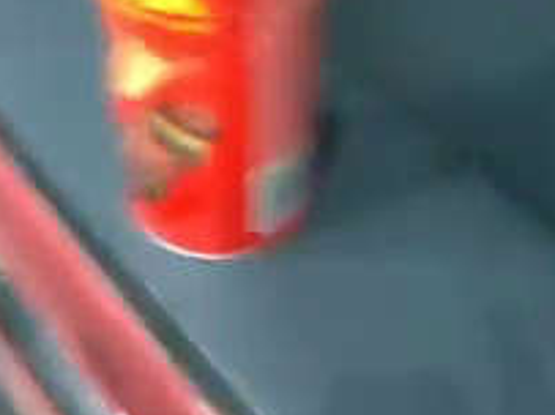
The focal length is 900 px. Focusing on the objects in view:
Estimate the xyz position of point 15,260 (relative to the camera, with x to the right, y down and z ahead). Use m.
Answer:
(-0.102, 0.021, 0.344)

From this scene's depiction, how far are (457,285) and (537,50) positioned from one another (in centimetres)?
12.1

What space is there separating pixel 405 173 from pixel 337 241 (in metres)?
0.04

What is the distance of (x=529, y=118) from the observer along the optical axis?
35.6cm

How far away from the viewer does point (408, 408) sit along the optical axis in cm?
28.8

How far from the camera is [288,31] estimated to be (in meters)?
0.23

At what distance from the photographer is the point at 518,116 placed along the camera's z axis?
0.36 metres

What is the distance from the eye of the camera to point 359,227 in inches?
12.80

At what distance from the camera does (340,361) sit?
0.969 ft

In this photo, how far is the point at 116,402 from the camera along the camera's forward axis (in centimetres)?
31.6

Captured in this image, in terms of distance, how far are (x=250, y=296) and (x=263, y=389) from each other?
1.31 inches

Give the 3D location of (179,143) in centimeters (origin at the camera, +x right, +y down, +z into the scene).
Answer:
(-2.9, -1.9, 26.1)

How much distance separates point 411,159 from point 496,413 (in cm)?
10.1

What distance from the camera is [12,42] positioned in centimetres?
36.9

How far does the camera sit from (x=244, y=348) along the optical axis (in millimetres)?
297

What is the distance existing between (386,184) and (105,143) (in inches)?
4.26

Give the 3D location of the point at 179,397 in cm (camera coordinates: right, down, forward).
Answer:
(-3.2, 6.1, 29.3)
